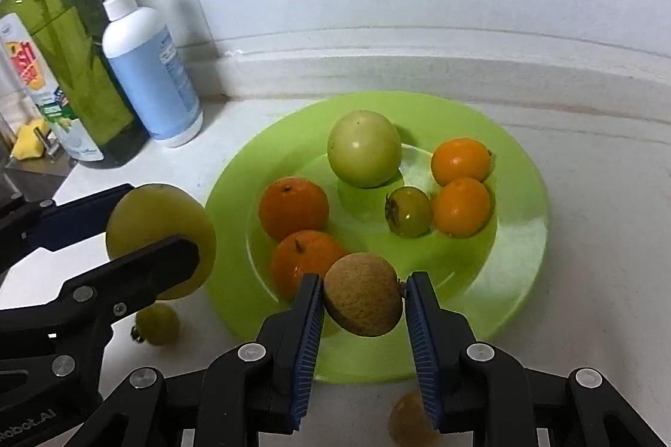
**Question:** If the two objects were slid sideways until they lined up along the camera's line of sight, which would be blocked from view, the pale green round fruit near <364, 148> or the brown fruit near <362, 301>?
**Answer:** the pale green round fruit

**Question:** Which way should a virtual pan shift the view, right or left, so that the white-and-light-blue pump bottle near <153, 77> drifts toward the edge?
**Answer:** right

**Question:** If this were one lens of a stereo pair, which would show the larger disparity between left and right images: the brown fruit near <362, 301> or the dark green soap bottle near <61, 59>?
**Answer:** the brown fruit

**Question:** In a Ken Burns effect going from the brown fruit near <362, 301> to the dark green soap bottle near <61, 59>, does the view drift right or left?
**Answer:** left

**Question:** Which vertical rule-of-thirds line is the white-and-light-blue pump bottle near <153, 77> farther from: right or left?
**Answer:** right

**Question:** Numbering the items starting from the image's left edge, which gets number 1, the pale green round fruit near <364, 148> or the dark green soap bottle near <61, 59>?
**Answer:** the dark green soap bottle

